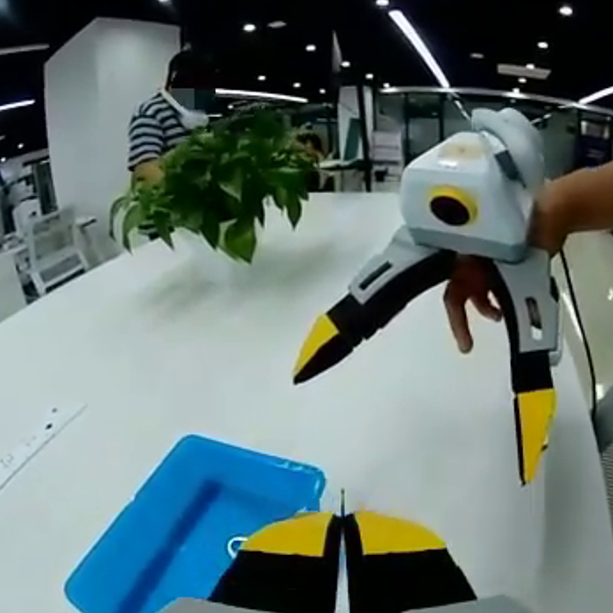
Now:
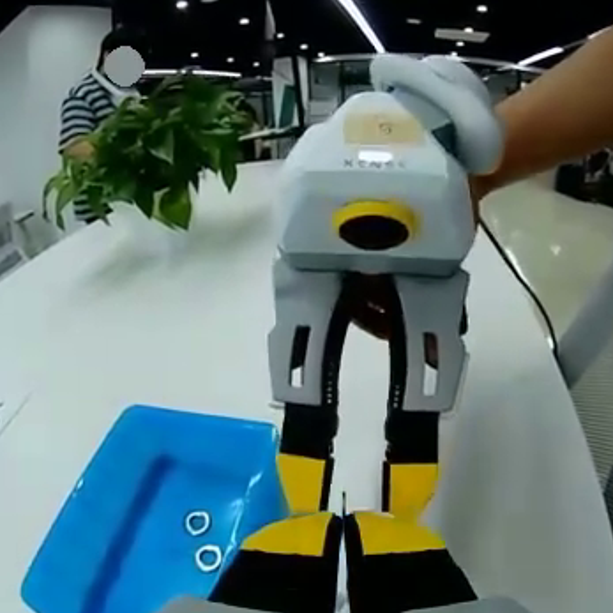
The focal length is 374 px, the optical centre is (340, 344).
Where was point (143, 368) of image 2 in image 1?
[201, 396]
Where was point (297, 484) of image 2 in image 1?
hidden
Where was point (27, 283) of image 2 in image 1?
[85, 295]
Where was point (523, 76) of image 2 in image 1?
[583, 115]
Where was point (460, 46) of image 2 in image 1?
[522, 83]
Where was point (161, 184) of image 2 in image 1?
[228, 216]
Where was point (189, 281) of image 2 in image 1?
[250, 314]
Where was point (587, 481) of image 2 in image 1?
[604, 543]
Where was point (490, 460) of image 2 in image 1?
[516, 516]
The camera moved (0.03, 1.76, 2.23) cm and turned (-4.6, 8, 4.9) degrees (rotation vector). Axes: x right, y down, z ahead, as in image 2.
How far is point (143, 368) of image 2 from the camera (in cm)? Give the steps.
Same point in image 1: (201, 396)
Lens distortion: too large to triangulate
Estimated depth ≈ 36.2 cm
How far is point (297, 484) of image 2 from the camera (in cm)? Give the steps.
Same point in image 1: hidden, so can't triangulate
Estimated depth ≈ 15.1 cm
